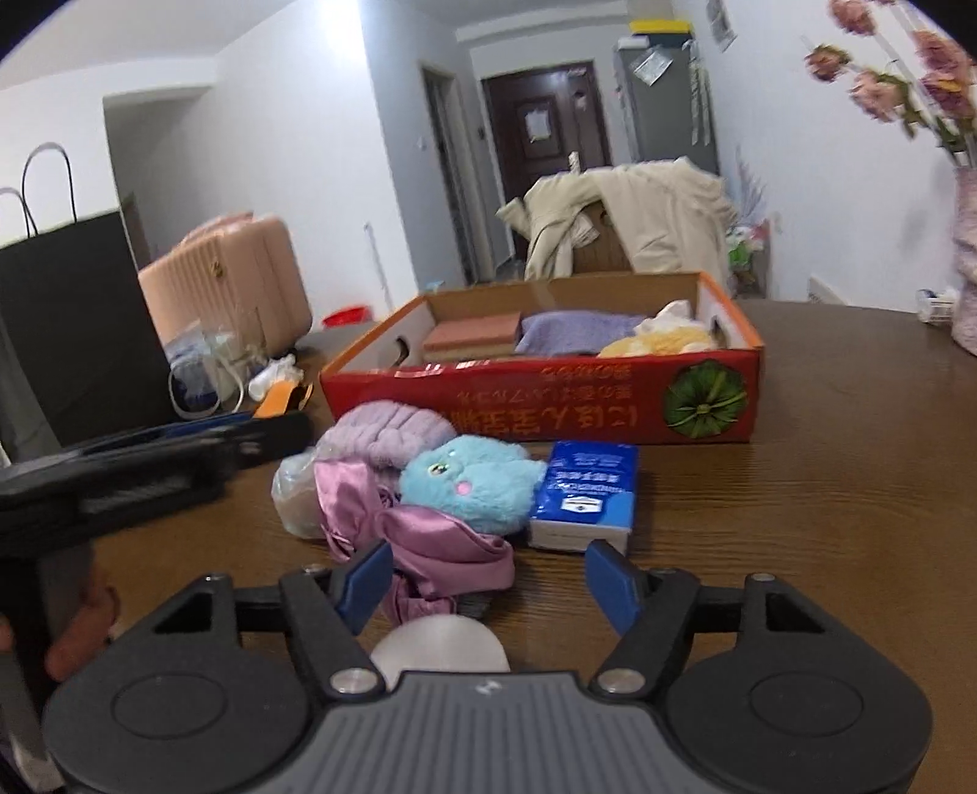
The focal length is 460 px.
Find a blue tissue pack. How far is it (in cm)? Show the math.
Position in the image: (585, 497)
Opposite edges: (536, 493), (634, 500)
Size in the image = sqrt((634 - 536)^2 + (500 - 493)^2) = 98 px
True size ≈ 5.3 cm
Depth = focal length * true size / size in the image = 460 * 5.3 / 98 = 24.9 cm
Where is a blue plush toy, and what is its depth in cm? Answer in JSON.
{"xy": [480, 480], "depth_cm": 25.1}
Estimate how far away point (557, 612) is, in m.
0.209
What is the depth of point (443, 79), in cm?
305.3
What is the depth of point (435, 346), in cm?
47.3
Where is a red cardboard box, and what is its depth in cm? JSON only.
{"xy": [693, 398], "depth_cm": 27.5}
